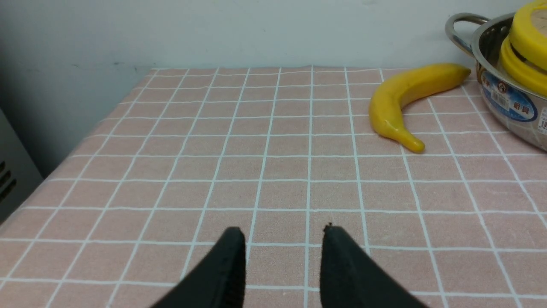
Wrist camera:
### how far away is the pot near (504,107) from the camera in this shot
Around 36.5 centimeters.

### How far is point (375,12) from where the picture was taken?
49.3 centimeters.

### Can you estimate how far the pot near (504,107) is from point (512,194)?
Somewhere around 9.1 centimeters.

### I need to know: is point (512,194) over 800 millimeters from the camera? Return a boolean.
False

